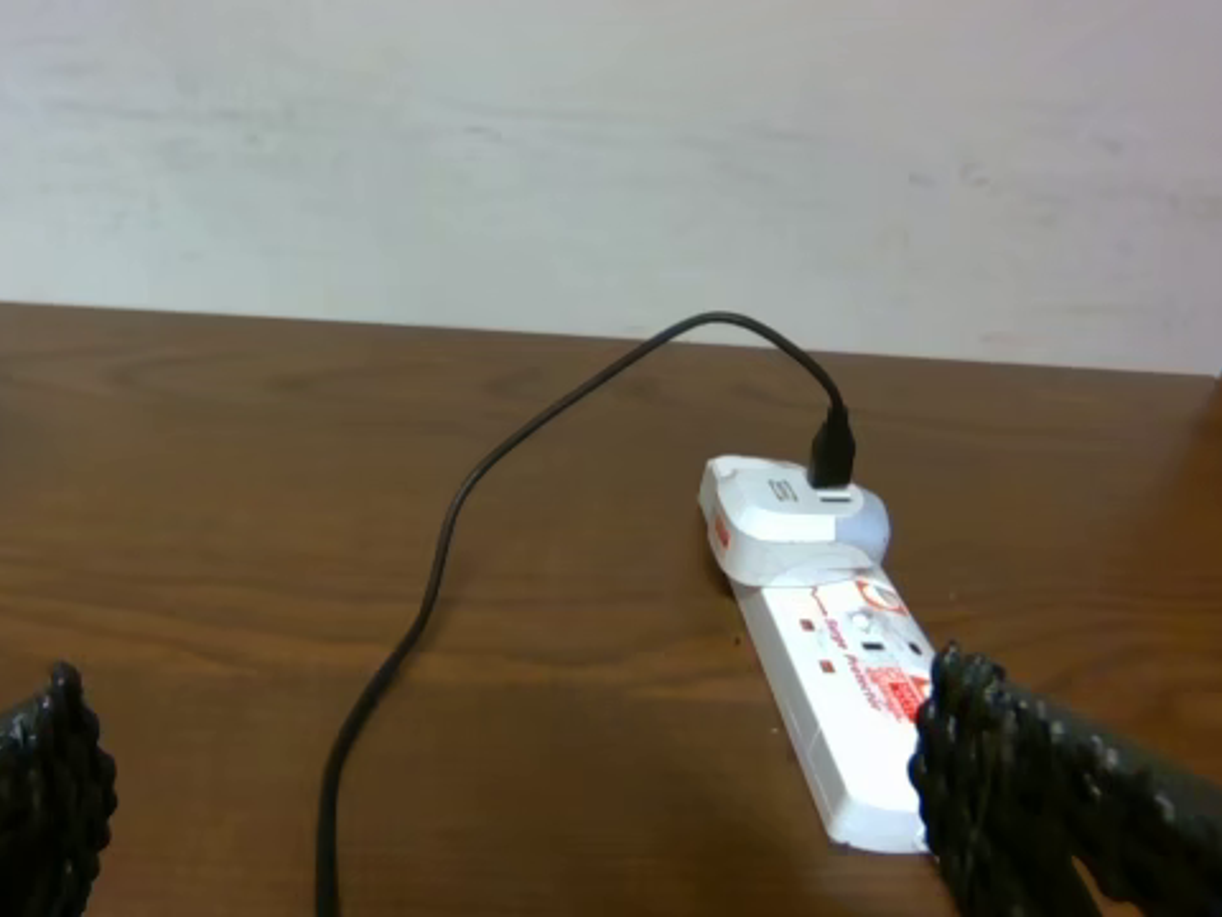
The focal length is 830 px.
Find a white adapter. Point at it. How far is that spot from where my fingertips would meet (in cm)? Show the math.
Where the fingertips would meet: at (492, 758), depth ≈ 9.5 cm
White adapter: at (798, 536), depth ≈ 32.9 cm
Forward = object depth - fingertip depth = 32.9 - 9.5 = 23.4 cm
Right of the fingertips ≈ 12.2 cm
Down from the fingertips ≈ -0.2 cm
Straight-line distance = √(forward² + right² + down²) = √(23.4² + 12.2² + (-0.2)²) = 26.4 cm
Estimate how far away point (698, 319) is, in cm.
59.0
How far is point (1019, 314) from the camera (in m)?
0.609
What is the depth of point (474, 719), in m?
0.303
